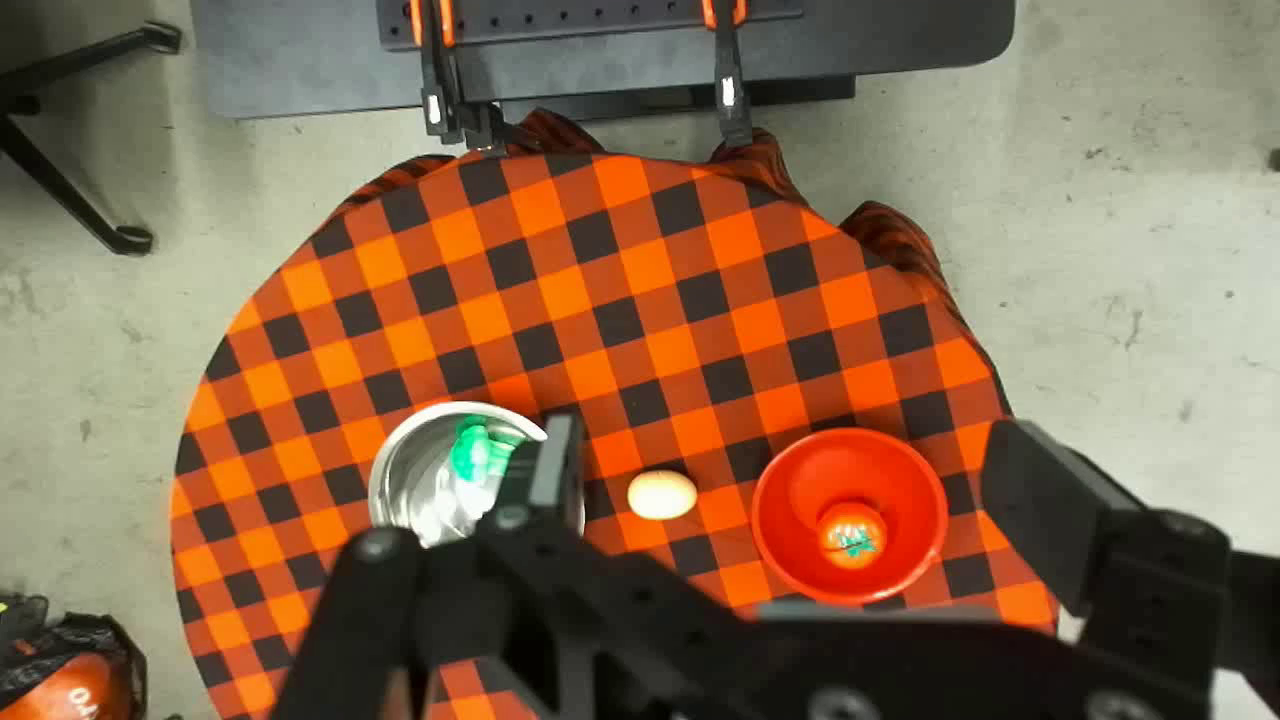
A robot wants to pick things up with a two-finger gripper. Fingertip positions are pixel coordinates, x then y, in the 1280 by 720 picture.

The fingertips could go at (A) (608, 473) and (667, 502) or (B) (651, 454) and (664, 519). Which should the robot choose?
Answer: B

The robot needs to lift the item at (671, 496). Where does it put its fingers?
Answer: [[662, 451], [664, 520]]

